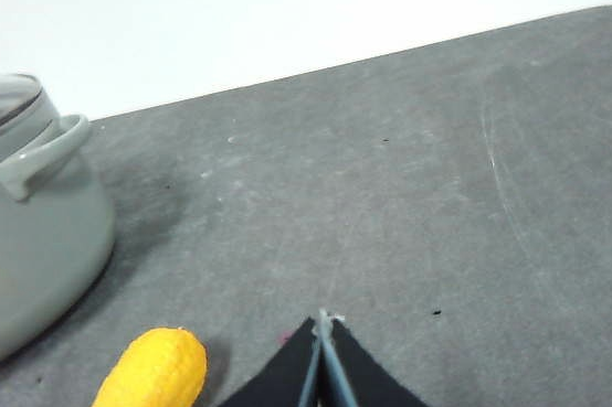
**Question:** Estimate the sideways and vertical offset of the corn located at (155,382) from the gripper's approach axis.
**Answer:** 2.8 in to the left / 2.4 in down

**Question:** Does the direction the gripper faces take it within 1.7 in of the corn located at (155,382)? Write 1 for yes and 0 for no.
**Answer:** 0

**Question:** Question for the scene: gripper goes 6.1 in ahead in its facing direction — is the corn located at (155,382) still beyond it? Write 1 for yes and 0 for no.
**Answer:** 0

